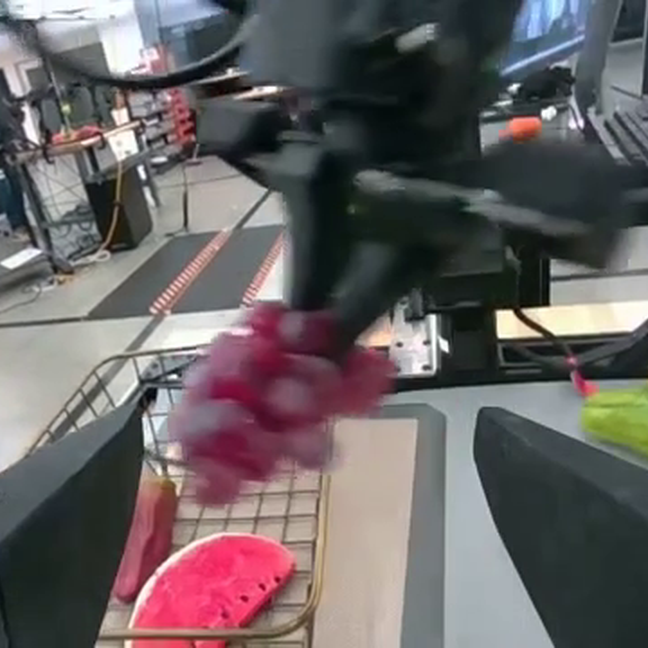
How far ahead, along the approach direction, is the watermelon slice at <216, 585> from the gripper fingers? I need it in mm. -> 216 mm
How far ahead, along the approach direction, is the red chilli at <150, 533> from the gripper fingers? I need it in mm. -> 269 mm
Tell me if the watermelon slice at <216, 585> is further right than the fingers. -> no
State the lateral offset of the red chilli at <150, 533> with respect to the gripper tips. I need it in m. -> 0.095 m to the left
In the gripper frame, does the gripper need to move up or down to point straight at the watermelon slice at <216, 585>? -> down
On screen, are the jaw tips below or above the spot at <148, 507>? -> above
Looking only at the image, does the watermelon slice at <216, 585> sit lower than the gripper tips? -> yes
